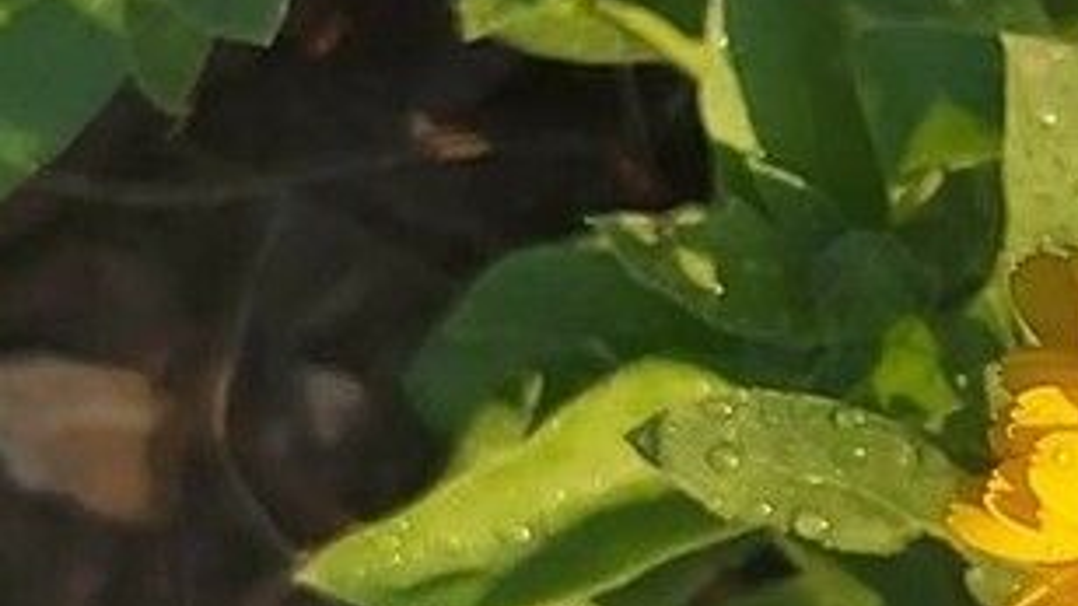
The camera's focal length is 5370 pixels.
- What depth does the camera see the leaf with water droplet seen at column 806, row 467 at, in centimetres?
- 33 cm
